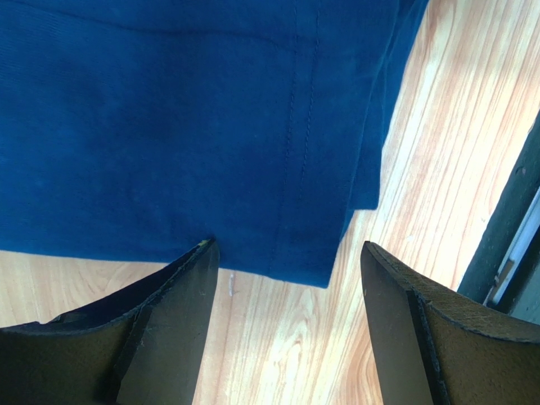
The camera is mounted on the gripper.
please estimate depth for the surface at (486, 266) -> I'd estimate 19.7 centimeters.
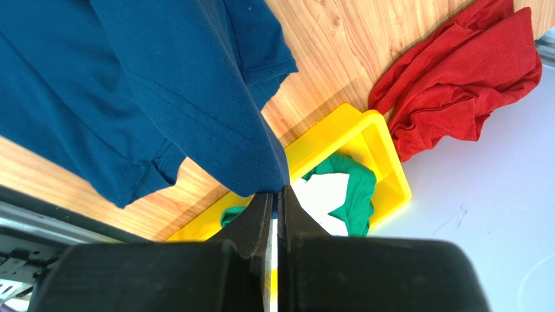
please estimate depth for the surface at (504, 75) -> I'd estimate 39.2 centimeters.
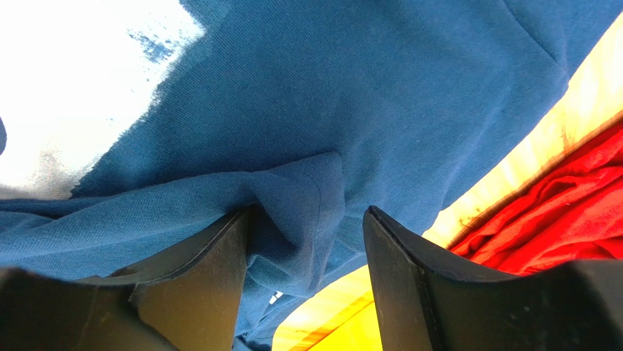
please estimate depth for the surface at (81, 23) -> I'd estimate 8.6 centimeters.
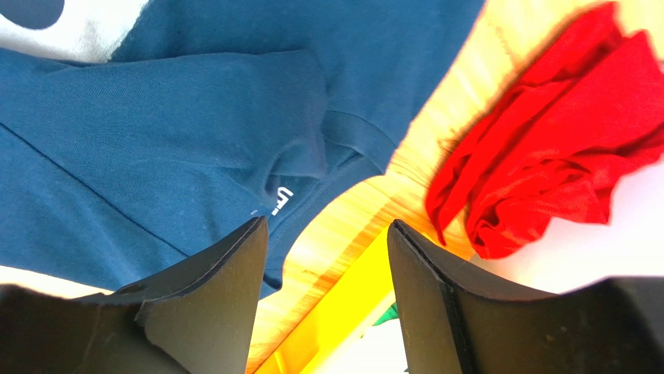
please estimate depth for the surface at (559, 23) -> I'd estimate 27.3 centimeters.
